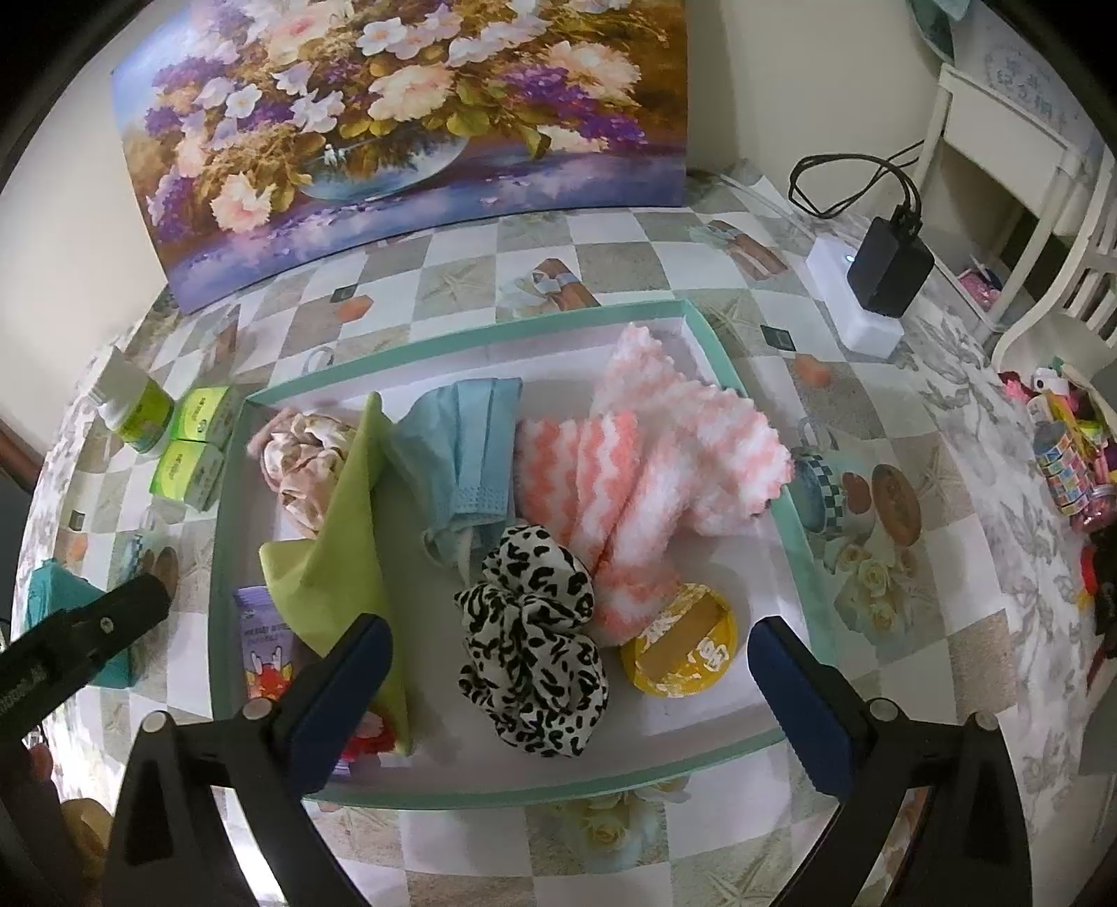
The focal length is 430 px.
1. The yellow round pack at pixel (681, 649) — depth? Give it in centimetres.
About 16 cm.
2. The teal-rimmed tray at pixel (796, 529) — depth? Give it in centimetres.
About 17 cm.
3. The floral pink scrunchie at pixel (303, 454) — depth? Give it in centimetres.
About 21 cm.
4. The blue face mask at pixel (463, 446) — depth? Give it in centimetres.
About 19 cm.
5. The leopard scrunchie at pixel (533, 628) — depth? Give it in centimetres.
About 13 cm.
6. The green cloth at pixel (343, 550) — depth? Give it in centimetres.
About 16 cm.
